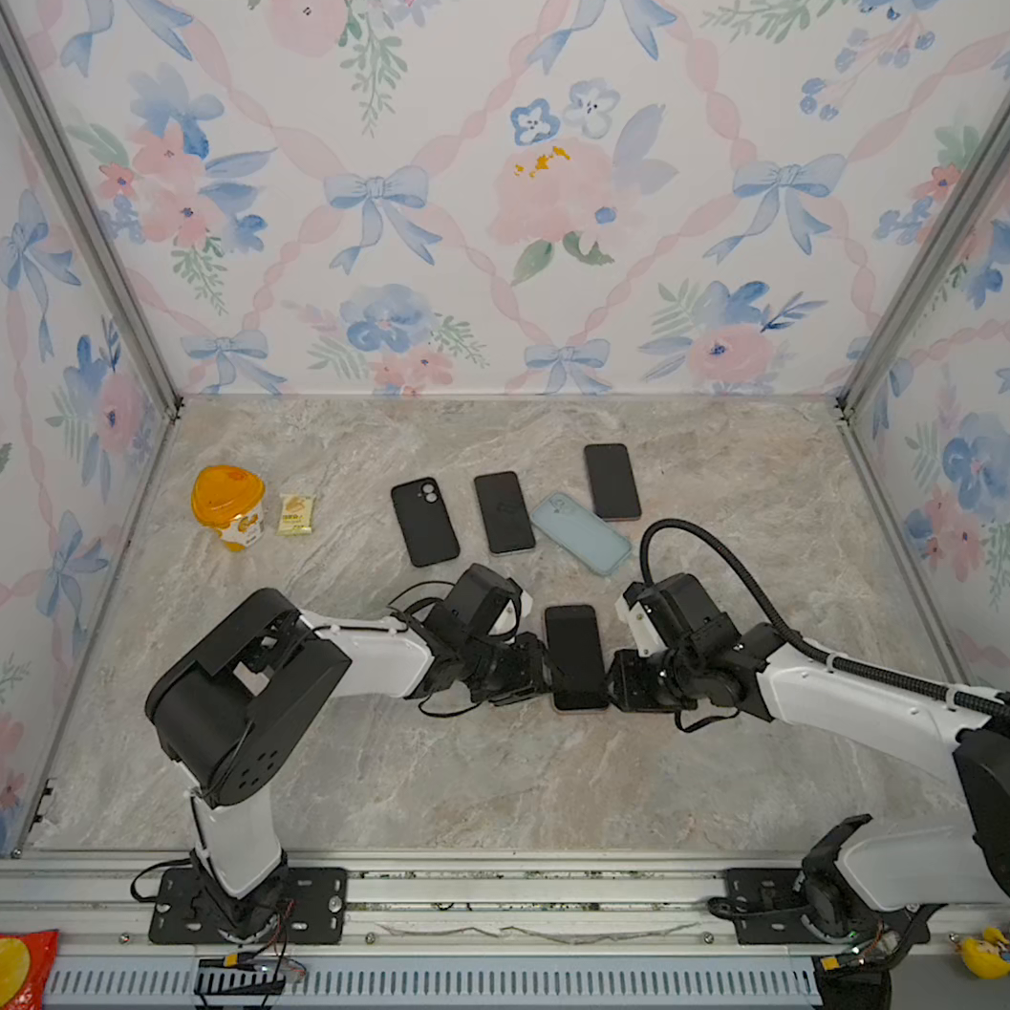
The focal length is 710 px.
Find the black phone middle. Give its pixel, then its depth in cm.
(506, 520), 107.0 cm
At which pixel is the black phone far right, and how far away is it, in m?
(614, 496), 1.097 m
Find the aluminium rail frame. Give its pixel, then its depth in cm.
(650, 931), 74.8 cm
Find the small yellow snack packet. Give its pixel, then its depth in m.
(296, 510), 1.069 m
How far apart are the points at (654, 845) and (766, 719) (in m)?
0.264
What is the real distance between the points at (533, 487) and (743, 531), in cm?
32.1
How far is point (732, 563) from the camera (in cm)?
67.6
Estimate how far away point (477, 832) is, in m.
0.809
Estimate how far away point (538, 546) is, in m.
1.048
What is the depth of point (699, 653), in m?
0.701
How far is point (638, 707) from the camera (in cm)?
78.3
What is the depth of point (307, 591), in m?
0.997
